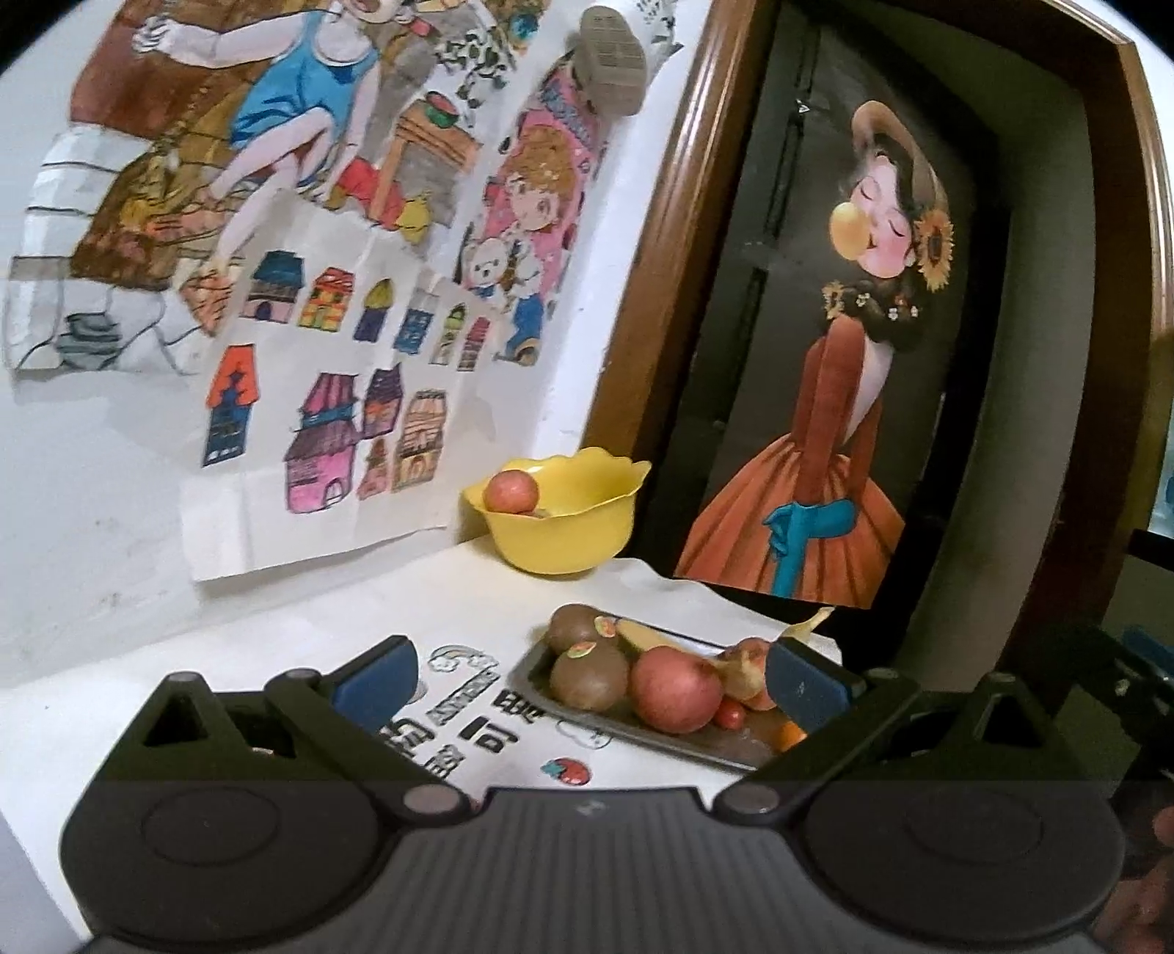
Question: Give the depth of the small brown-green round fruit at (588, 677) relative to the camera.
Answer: Roughly 37.5 cm.

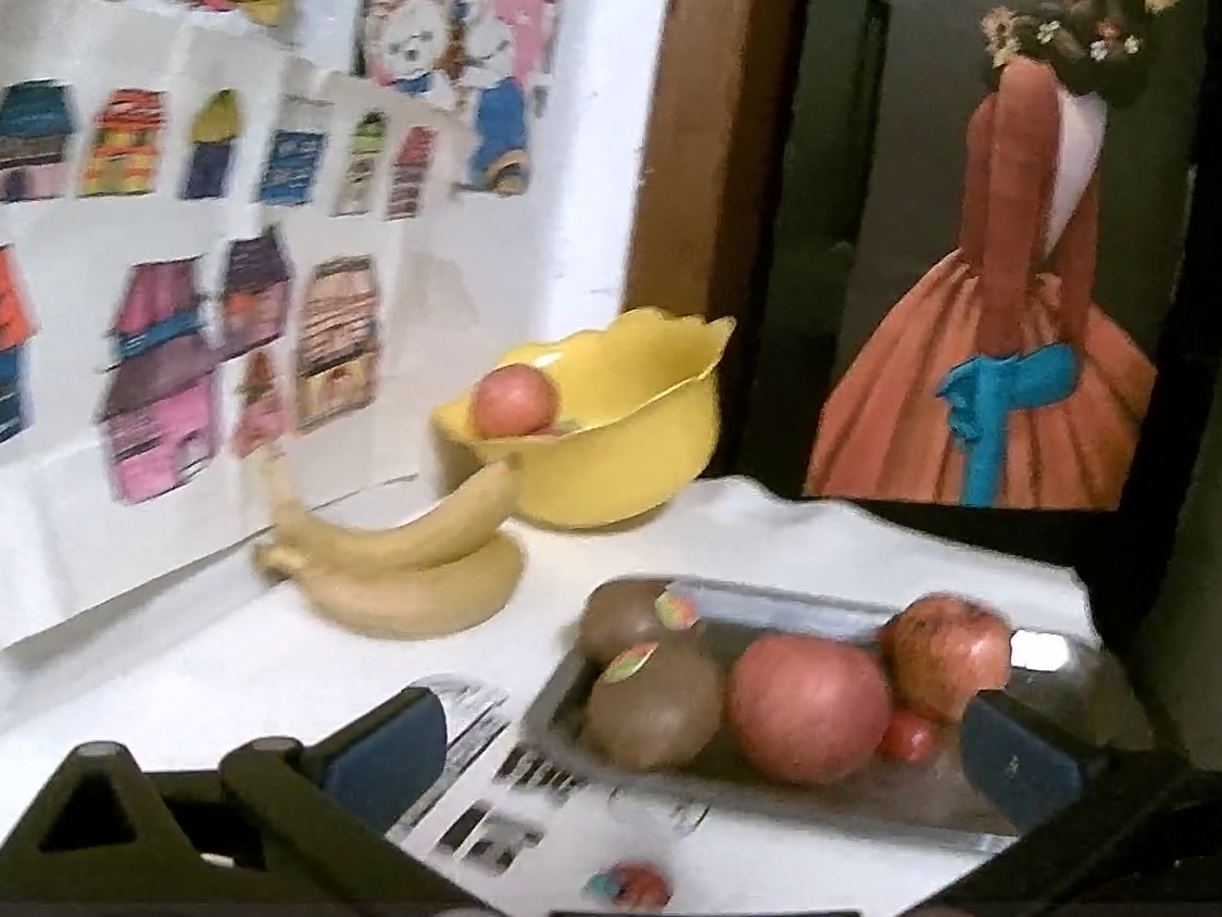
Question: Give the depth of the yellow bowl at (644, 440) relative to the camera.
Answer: Roughly 52.1 cm.

